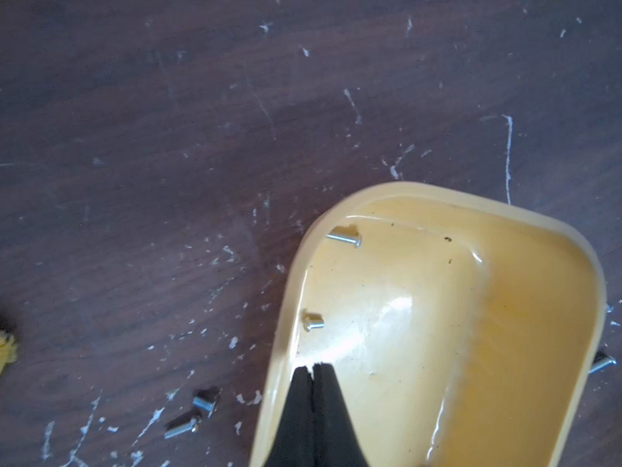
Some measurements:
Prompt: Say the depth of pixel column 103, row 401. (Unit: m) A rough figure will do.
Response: 0.17m

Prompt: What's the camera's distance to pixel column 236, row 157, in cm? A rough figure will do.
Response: 16cm

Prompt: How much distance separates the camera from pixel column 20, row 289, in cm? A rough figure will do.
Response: 15cm

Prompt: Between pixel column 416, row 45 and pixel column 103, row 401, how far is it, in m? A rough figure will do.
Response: 0.29m

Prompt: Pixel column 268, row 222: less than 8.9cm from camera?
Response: Nope

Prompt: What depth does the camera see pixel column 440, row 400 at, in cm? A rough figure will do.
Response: 21cm

